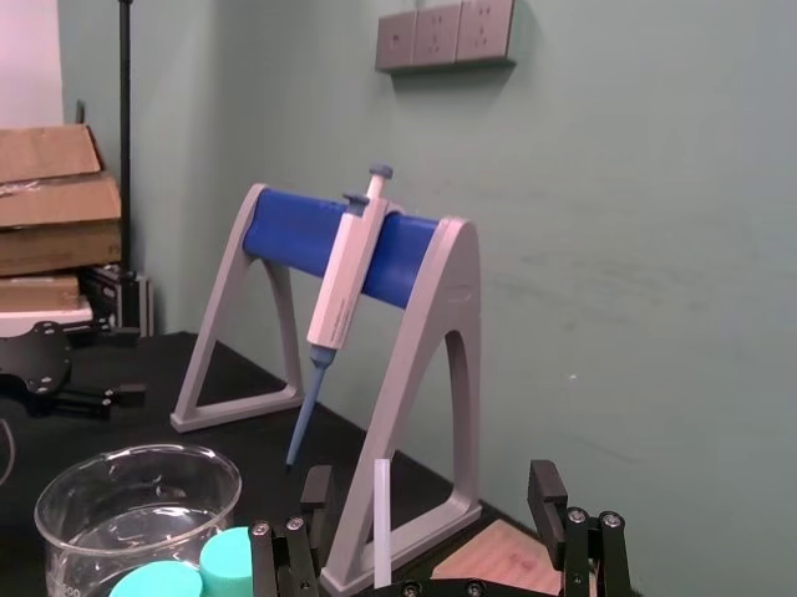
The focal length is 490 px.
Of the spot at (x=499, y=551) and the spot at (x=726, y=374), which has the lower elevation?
The spot at (x=499, y=551) is lower.
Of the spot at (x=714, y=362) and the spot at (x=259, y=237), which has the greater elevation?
It's the spot at (x=259, y=237).
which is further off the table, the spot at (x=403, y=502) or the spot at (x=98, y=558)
The spot at (x=98, y=558) is higher.
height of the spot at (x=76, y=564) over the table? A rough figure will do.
Its height is 4 inches.
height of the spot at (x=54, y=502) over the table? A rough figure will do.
It's 5 inches up.
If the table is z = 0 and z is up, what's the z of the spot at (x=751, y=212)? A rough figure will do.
Its height is 12 inches.
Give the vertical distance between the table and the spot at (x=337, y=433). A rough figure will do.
Its height is 0 inches.
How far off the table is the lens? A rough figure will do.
It's 11 inches up.
